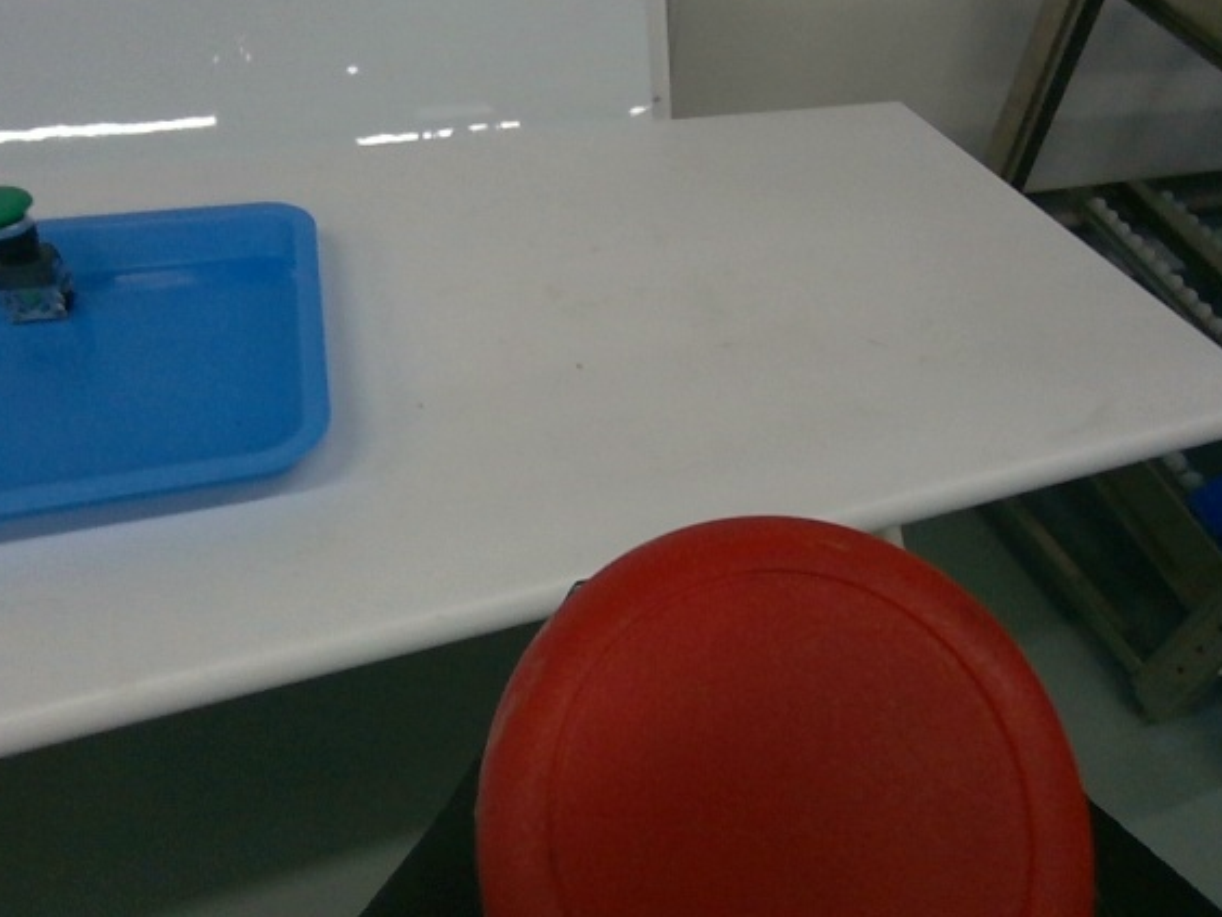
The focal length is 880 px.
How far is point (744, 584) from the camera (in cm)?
7.0
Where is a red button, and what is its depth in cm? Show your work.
Location: (785, 727)
Edges: (495, 716), (1058, 716)
Size in the image = 1058 - 495 = 563 px
Physical size: about 4.5 cm
Depth = focal length * physical size / size in the image = 880 * 4.5 / 563 = 7.0 cm
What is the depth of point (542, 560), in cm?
43.8
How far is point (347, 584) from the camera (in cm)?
41.9
